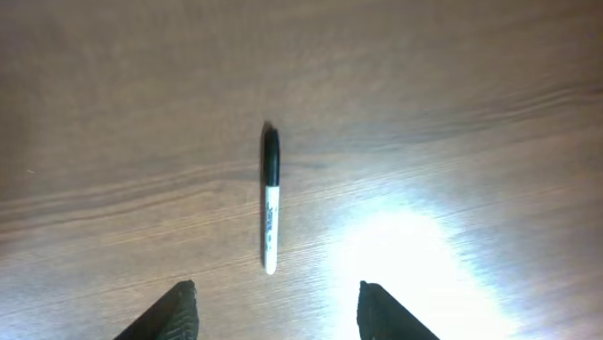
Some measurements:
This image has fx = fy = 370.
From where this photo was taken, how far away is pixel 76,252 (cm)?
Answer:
31.8
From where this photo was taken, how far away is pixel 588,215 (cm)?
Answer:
40.1
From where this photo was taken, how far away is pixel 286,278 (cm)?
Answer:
35.9
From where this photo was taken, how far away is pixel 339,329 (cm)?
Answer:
38.3
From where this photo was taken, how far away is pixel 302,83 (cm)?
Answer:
31.9
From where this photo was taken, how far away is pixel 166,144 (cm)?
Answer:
31.1
